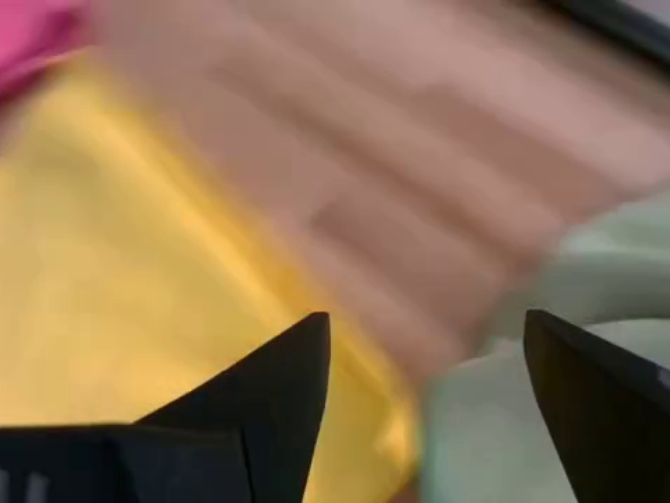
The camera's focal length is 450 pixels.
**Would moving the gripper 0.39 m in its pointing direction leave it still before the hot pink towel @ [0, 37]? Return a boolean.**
False

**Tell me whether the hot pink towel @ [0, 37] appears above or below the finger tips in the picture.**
Above

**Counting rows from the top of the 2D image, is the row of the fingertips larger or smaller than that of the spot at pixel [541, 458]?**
Smaller

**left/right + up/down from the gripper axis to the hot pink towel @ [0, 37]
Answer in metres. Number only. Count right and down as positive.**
(-0.255, -0.084)

